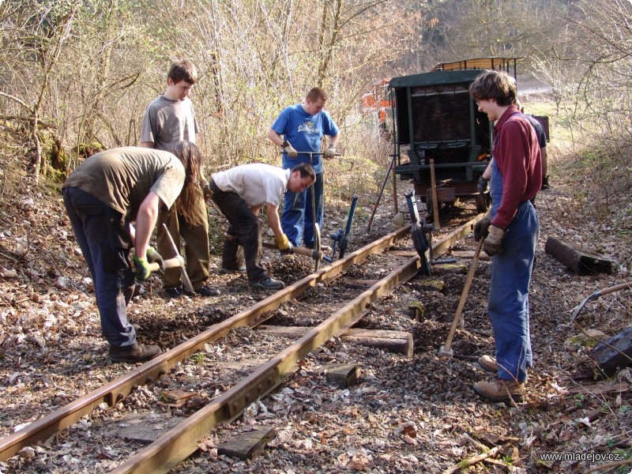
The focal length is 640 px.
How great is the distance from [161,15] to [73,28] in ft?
14.2

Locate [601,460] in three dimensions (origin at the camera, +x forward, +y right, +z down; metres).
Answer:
(3.60, 1.60, 1.25)

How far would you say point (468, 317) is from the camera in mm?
6387

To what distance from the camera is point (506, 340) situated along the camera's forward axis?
454cm

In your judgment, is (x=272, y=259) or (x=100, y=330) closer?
(x=100, y=330)

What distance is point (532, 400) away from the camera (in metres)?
4.49

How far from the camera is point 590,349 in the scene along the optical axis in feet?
17.3

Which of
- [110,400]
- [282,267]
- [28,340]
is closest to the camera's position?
[110,400]

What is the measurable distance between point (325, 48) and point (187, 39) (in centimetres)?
373

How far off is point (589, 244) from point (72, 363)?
7.37 meters

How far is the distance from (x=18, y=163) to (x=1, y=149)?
0.35 metres

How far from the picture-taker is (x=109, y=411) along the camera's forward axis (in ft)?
14.1

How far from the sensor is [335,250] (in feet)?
28.7

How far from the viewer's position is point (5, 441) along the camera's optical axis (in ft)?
11.7

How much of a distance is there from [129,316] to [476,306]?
11.5ft

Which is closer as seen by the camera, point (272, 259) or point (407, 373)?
point (407, 373)

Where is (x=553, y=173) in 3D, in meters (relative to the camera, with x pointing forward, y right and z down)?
(17.66, 6.53, -1.75)

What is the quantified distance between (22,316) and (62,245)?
208cm

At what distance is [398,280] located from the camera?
7.61 m

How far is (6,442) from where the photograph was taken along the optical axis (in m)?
3.56

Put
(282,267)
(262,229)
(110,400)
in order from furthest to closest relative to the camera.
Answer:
(262,229) > (282,267) > (110,400)

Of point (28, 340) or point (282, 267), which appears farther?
point (282, 267)

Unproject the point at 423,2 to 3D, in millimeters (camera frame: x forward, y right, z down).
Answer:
(35812, 5977, -13078)
